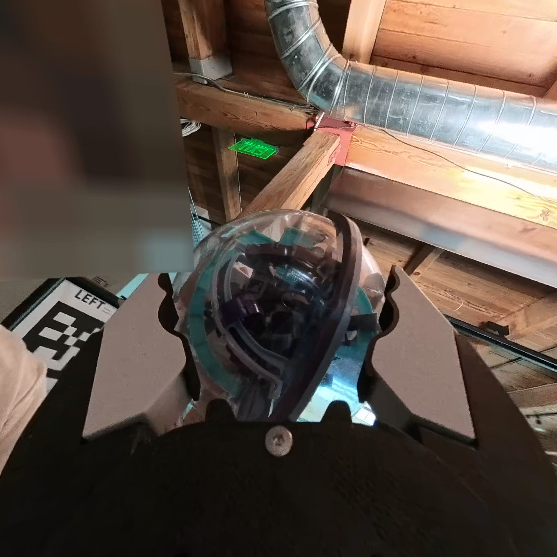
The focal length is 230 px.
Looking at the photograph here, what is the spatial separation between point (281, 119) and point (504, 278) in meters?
2.721

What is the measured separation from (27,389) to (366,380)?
419mm

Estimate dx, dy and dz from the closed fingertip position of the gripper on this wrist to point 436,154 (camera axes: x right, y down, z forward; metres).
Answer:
(1.001, -0.770, 1.325)

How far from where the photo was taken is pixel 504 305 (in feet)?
8.751

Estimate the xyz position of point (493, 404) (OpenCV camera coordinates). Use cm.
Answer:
(5.5, 3.2, 6.0)

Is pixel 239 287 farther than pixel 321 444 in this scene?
Yes

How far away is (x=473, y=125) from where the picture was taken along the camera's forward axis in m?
1.132

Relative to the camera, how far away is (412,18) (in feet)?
4.893

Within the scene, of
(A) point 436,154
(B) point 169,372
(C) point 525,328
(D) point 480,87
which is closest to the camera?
(B) point 169,372

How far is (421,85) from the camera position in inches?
45.42

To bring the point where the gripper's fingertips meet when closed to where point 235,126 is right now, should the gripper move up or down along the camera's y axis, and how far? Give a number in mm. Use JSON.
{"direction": "up", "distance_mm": 1255}

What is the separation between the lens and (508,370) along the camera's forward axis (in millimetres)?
3424

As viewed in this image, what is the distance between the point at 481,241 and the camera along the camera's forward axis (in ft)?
4.515

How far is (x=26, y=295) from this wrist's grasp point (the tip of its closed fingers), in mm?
1117

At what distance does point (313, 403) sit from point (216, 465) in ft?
0.275

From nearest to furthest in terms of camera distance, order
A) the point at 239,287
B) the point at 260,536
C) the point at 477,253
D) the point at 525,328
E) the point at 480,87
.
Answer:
the point at 260,536 < the point at 239,287 < the point at 480,87 < the point at 477,253 < the point at 525,328

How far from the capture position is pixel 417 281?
2997 millimetres

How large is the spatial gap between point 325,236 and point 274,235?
30 mm

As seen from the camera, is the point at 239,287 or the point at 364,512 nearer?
the point at 364,512

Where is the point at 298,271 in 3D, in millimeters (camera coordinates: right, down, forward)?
(11, -4, 123)

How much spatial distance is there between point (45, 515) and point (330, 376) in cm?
10.7

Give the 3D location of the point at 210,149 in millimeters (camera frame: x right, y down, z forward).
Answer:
(-862, -1634, 2961)

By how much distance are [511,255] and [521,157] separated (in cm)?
50.7

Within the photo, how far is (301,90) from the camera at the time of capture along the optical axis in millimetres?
1356

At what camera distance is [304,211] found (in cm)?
15.2

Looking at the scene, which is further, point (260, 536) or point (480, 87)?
point (480, 87)

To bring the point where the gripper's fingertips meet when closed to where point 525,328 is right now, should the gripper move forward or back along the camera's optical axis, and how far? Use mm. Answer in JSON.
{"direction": "forward", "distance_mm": 2309}
